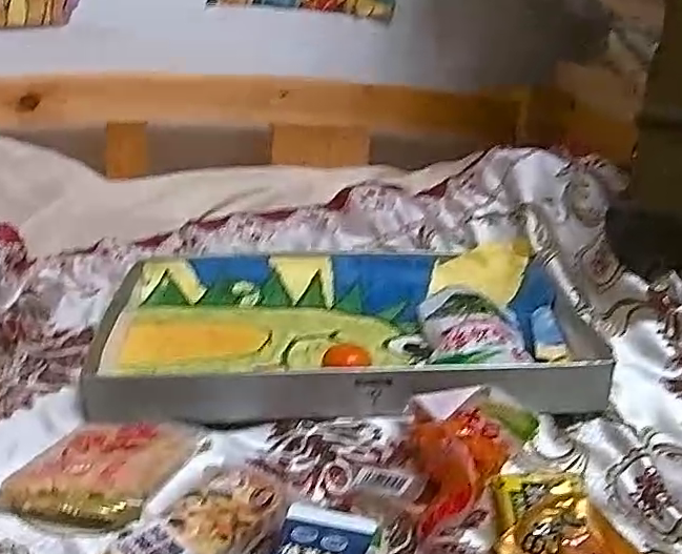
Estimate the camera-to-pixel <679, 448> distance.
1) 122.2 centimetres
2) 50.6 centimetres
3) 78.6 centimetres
2
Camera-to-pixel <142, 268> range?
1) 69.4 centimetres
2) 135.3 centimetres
1
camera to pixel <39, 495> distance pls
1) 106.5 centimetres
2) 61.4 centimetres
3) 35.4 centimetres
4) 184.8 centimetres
3
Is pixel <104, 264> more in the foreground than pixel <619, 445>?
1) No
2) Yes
1
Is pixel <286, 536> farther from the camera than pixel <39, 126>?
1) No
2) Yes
1
